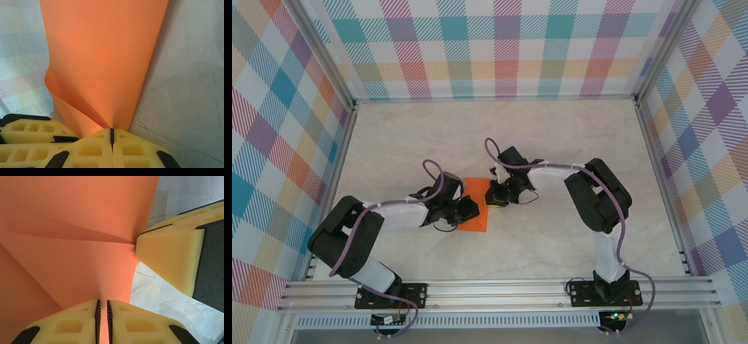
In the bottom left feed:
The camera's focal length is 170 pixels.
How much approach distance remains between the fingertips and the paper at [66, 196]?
0.9cm.

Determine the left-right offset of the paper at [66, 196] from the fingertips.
Left: 1.7cm.

